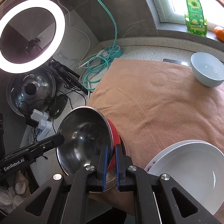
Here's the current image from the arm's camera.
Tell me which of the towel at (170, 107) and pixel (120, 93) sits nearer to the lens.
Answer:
The towel at (170, 107)
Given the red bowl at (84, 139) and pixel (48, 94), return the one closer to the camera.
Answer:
The red bowl at (84, 139)
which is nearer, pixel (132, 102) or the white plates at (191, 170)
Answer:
The white plates at (191, 170)
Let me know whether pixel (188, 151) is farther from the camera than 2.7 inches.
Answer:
Yes
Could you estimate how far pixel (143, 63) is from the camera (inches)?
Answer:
Roughly 12.9 inches
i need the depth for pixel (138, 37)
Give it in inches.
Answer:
Roughly 15.8 inches
